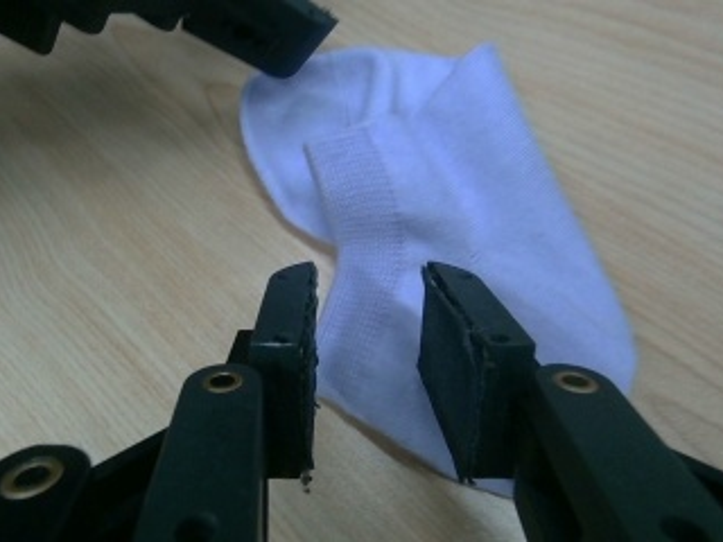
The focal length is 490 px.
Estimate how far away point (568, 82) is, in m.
0.162
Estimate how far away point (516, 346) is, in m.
0.068
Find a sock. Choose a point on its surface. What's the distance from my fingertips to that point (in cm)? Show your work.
Where the fingertips would meet: pixel (367, 299), depth ≈ 11.2 cm
Sock: pixel (421, 186), depth ≈ 11.3 cm
Ahead = object depth - fingertip depth = 11.3 - 11.2 = 0.1 cm
Right of the fingertips ≈ 1.2 cm
Down from the fingertips ≈ -2.6 cm
Straight-line distance = √(ahead² + right² + down²) = √(0.1² + 1.2² + (-2.6)²) = 2.9 cm
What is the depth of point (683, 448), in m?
0.109
